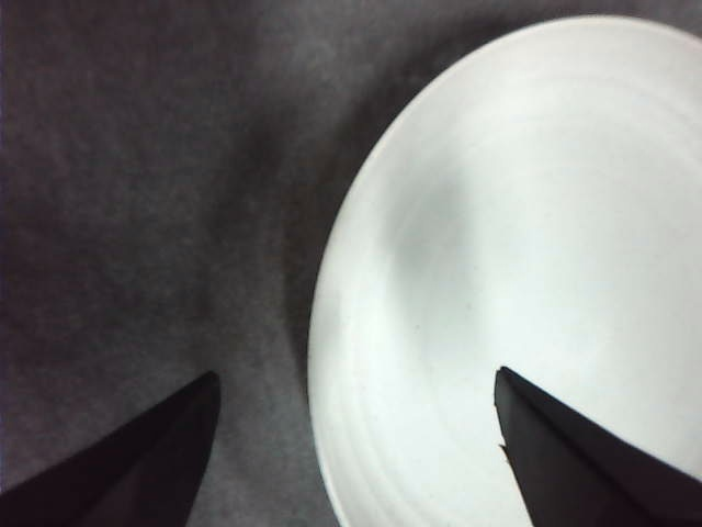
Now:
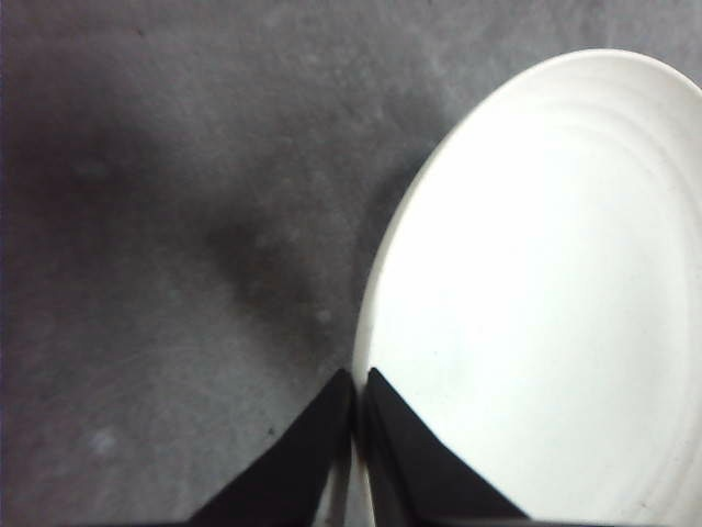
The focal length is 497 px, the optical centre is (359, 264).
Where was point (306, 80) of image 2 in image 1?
out of view
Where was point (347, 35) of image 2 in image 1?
out of view
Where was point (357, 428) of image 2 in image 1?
on the gripper
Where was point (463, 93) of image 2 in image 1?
out of view
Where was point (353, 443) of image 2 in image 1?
on the gripper
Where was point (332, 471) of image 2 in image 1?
on the gripper
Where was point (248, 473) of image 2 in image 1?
on the gripper
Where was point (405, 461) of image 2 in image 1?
on the gripper
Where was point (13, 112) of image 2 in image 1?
out of view
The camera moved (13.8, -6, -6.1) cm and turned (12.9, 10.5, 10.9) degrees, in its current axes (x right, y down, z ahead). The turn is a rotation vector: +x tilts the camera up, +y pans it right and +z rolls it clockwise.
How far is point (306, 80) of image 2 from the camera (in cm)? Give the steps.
Match in image 1: out of view, so can't triangulate
Estimated depth ≈ 33.4 cm
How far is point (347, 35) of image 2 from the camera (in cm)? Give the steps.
Match in image 1: out of view, so can't triangulate
Estimated depth ≈ 35.8 cm
